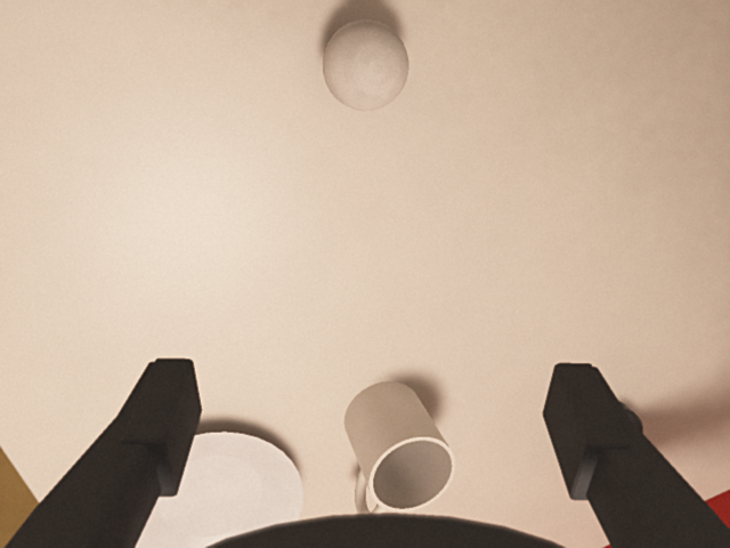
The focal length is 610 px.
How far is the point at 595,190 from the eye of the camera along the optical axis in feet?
1.702

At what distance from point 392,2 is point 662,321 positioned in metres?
0.401

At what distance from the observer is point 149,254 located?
1.431 ft

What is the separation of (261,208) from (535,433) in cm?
35.9

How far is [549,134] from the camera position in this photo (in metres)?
0.487

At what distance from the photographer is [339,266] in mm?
480

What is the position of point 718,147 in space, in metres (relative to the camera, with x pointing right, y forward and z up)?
(0.312, 0.537, 0.111)

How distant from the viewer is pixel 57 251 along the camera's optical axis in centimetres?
41.8

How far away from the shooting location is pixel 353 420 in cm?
51.6

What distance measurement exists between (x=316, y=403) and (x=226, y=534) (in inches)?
5.82

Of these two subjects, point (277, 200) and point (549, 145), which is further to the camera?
point (549, 145)

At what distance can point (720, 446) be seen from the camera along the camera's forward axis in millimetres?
694

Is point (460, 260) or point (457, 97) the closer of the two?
point (457, 97)

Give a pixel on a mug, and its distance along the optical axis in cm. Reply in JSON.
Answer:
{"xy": [407, 466], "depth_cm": 53.0}

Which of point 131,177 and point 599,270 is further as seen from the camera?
point 599,270

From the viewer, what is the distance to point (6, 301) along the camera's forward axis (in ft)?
1.383

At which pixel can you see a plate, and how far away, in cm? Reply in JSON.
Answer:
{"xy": [226, 493], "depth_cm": 52.7}

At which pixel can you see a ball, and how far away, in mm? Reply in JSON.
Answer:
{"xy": [365, 65], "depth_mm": 373}

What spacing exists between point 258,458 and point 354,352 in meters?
0.121

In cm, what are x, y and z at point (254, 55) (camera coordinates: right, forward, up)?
(-7.4, 40.6, 14.6)
